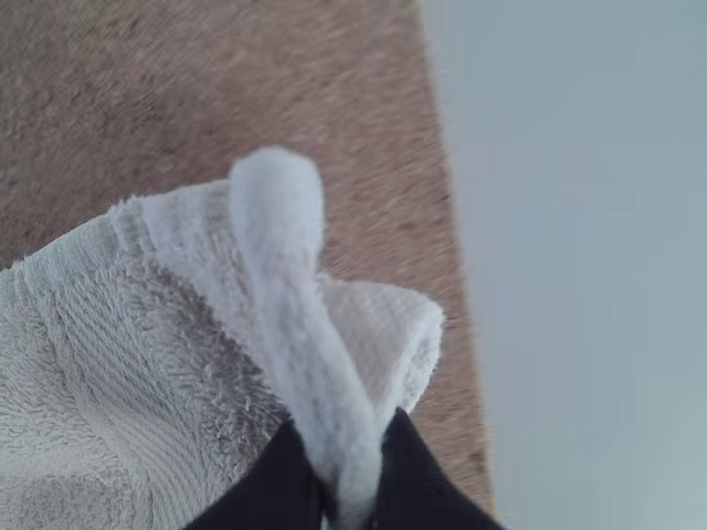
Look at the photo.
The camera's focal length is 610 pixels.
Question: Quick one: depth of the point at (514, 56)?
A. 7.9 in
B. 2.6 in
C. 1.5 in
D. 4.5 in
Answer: D. 4.5 in

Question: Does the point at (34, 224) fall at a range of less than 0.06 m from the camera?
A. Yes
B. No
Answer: B. No

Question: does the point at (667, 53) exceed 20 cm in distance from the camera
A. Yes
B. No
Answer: B. No

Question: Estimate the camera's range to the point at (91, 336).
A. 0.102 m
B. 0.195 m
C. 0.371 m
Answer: A. 0.102 m

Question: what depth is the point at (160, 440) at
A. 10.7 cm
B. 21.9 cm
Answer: A. 10.7 cm

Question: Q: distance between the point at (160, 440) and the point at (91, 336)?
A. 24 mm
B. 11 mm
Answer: A. 24 mm

